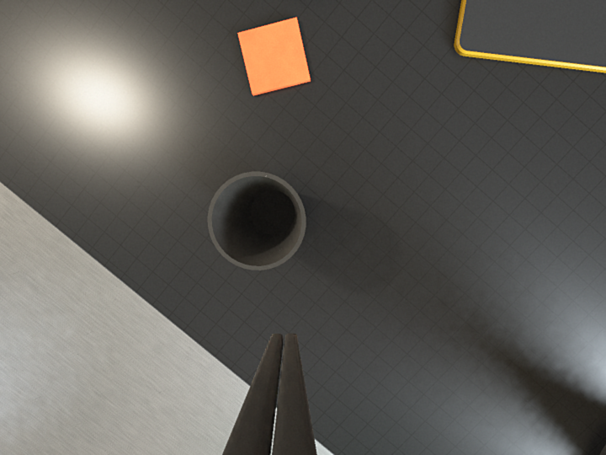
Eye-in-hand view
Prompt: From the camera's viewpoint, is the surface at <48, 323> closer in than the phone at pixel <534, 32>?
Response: no

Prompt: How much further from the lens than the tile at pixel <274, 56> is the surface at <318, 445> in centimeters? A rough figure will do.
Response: 88

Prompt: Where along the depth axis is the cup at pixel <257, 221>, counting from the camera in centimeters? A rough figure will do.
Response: 33

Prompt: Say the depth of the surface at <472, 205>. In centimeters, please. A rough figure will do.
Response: 33

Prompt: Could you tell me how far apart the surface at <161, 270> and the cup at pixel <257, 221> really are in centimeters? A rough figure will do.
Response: 11

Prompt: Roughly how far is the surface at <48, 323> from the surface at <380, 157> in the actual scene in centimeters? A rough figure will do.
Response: 133

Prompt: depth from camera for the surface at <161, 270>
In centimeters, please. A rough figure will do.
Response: 35

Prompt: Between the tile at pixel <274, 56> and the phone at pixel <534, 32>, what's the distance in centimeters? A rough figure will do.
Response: 22

